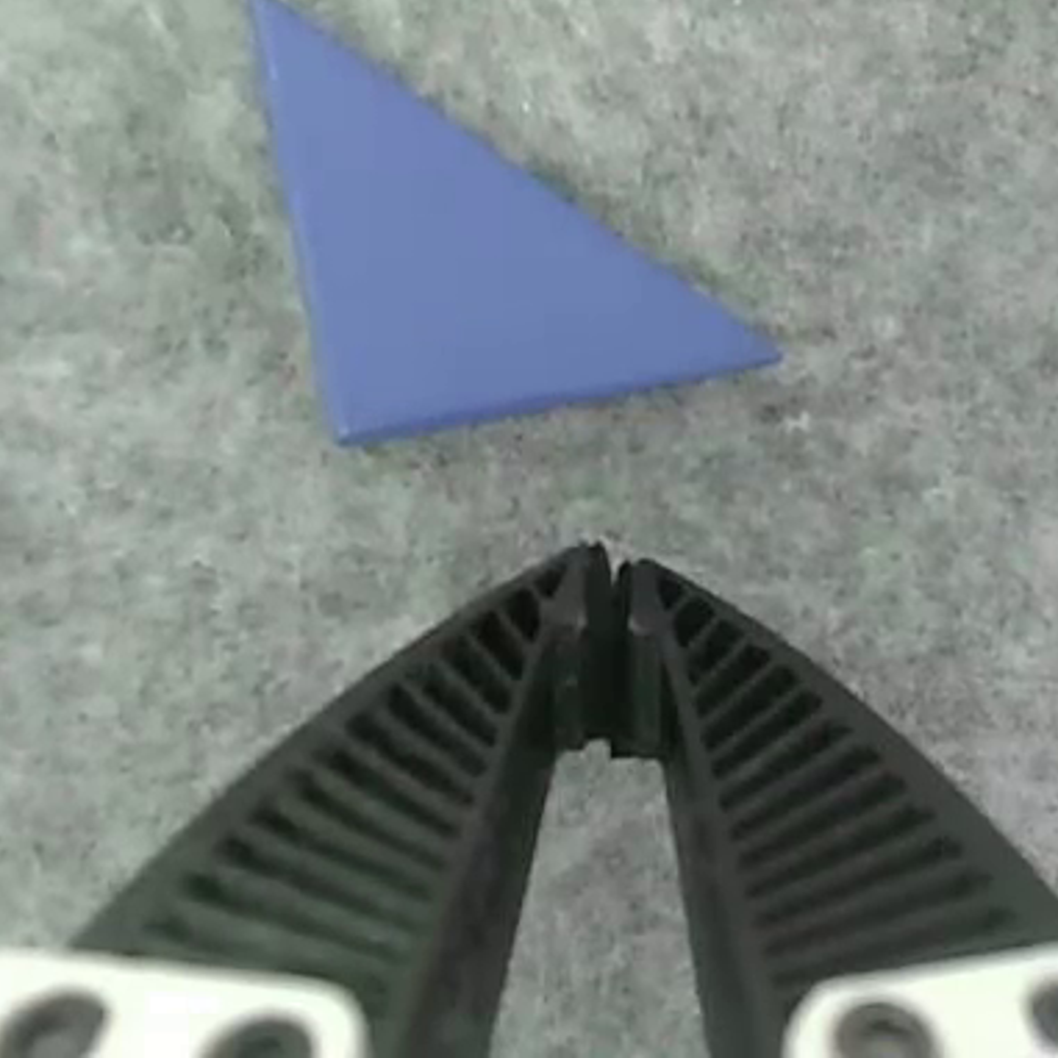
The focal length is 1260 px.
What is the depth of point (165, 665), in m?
0.130
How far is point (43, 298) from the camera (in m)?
0.130
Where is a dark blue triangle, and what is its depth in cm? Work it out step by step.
Pixel: (440, 281)
Edge pixels: (336, 431), (517, 168)
Size in pixels = sqrt((517 - 336)**2 + (431 - 168)**2) = 319 px
Physical size ~ 3.2 cm
Distance from the camera = focal length * physical size / size in pixels = 1260 * 3.2 / 319 = 12.6 cm
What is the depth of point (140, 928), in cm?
8.1
